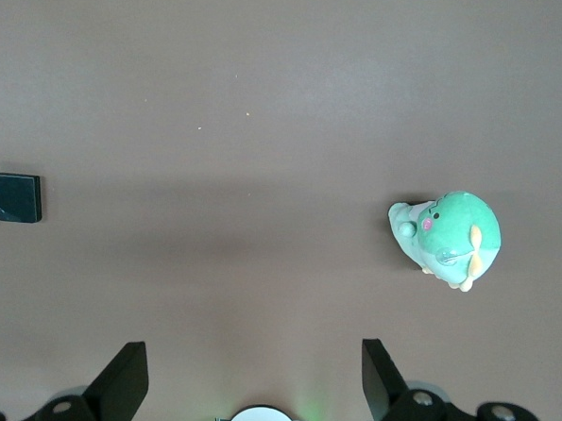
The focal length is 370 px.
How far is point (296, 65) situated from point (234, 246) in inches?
12.71

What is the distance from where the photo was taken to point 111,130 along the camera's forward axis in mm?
614

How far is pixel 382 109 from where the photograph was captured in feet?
1.961

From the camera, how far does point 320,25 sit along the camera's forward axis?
0.573 m

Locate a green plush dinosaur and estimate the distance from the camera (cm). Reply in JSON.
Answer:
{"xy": [446, 237], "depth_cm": 46.9}

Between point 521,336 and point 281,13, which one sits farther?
point 521,336

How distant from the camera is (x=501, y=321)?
2.213 feet

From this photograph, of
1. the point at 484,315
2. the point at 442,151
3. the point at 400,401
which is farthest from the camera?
the point at 484,315

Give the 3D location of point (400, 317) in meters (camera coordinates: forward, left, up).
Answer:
(0.676, -0.221, -0.199)

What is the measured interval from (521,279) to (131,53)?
77.9 cm

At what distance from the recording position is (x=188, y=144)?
2.023 feet

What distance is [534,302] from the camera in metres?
0.665

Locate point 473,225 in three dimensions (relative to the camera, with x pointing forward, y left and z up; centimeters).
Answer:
(45.6, -24.1, -1.8)

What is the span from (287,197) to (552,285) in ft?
1.659

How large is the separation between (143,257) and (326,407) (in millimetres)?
464

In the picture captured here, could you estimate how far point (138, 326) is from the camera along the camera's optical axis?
2.267 feet

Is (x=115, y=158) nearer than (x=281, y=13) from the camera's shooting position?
No

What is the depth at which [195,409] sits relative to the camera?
72.9cm
